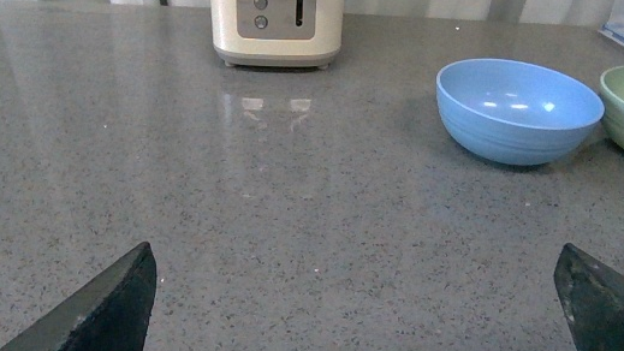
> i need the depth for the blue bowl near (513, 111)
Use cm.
48.4 cm.
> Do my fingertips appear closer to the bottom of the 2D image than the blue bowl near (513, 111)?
Yes.
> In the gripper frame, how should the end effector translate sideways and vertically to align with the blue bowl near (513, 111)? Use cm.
Right 20.2 cm, down 13.0 cm.
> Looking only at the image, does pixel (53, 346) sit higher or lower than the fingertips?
Lower.
